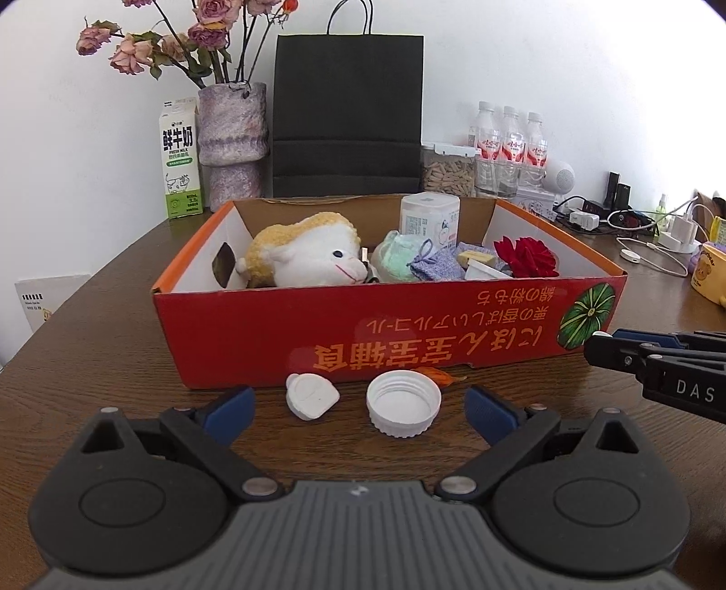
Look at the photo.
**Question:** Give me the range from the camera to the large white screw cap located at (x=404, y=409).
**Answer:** Somewhere near 17.7 cm.

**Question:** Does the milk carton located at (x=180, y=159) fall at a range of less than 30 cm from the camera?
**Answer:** no

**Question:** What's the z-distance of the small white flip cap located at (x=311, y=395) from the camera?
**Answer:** I'd estimate 18.3 cm.

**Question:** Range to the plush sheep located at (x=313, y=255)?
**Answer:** The depth is 22.0 cm.

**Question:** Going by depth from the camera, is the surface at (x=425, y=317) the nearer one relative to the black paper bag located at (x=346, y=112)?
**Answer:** yes

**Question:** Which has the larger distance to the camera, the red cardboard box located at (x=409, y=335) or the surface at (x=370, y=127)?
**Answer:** The surface at (x=370, y=127) lies farther out.

